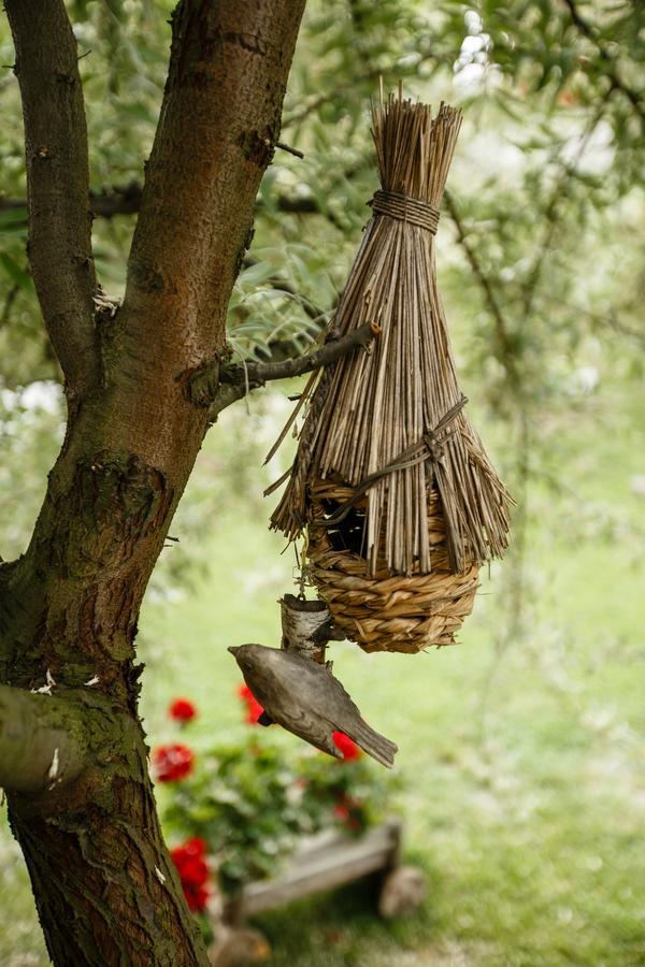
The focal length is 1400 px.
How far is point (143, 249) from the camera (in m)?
0.98
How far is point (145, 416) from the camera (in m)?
0.99
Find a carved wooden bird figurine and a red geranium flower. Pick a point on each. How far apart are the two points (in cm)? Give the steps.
Carved wooden bird figurine: pixel (306, 701), depth ≈ 100.9 cm
Red geranium flower: pixel (192, 871), depth ≈ 216.8 cm
Gap in the image plane ≈ 48.4 cm
Depth gap = 216.8 − 100.9 = 115.9 cm
Total distance = √(gap in the image plane² + depth gap²) = √(48.4² + 115.9²) = 125.6 cm
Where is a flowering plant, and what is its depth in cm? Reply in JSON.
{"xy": [263, 803], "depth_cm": 244.7}
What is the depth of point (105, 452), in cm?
99.0
